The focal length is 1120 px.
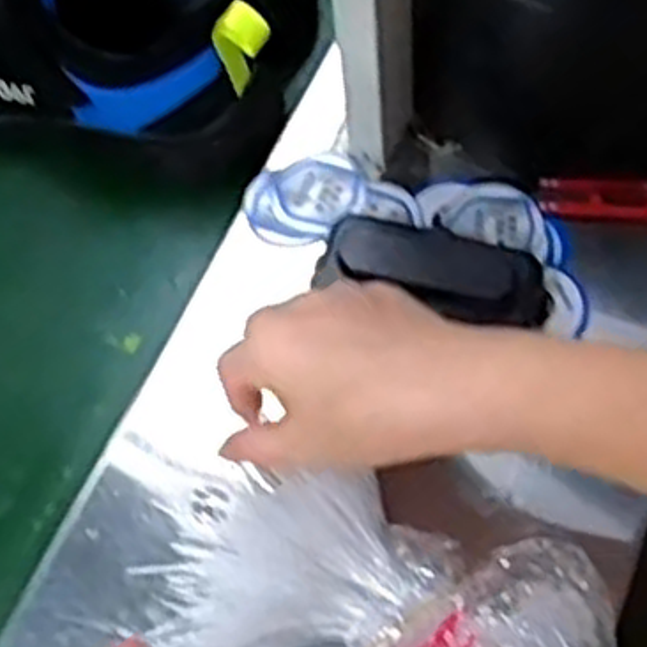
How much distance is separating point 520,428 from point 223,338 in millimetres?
194

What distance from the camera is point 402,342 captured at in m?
0.413

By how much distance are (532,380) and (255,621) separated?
17.5 centimetres

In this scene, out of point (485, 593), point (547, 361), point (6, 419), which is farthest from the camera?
point (6, 419)

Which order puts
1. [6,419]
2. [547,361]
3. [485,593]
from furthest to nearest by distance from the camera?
[6,419] > [485,593] > [547,361]

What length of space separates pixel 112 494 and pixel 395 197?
20.0 cm

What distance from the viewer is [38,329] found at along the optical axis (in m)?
0.588

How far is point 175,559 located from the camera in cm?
49.7

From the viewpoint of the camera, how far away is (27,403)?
56.9 cm

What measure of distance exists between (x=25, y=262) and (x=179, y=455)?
161 mm

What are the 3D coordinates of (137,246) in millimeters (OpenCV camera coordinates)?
(-98, -41, 601)

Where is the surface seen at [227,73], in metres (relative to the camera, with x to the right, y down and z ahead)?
(-0.048, -0.126, 0.566)

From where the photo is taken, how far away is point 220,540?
49.5 cm

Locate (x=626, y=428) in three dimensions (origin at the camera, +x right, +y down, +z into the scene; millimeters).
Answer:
(104, 36, 381)

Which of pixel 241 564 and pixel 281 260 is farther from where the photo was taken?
pixel 281 260

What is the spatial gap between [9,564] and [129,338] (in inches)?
4.85

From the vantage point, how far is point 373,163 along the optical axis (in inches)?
22.62

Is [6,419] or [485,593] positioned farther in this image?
[6,419]

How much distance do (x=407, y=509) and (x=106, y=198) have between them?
0.246 metres

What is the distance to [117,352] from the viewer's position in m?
0.577

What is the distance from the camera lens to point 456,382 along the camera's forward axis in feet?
1.285

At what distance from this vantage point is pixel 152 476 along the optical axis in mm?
510
